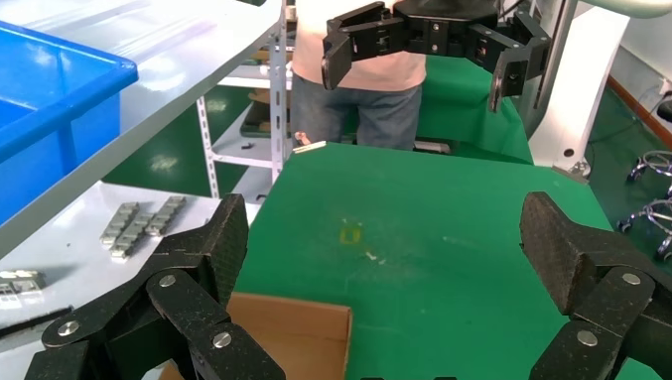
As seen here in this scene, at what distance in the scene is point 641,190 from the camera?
7.980ft

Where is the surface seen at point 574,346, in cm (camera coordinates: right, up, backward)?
(4.6, -3.0, -8.1)

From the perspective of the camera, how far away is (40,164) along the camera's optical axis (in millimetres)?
287

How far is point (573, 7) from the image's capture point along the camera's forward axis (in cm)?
163.2

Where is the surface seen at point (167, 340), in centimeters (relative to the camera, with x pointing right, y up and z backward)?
(-4.0, -3.6, -10.6)

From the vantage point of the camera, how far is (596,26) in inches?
67.19

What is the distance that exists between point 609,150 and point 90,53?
10.610 ft

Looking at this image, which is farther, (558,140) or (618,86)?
(618,86)

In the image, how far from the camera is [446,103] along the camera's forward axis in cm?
137.3

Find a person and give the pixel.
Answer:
[358, 71]

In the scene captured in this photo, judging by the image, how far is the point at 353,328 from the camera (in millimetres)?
548

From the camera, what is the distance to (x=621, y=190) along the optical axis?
2441mm

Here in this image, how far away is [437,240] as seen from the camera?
0.69 m

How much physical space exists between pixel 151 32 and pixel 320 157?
40.6cm

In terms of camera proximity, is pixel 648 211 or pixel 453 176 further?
pixel 648 211

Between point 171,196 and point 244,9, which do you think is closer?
point 244,9

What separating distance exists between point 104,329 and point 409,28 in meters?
0.28

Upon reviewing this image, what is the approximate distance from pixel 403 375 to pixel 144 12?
1.988ft
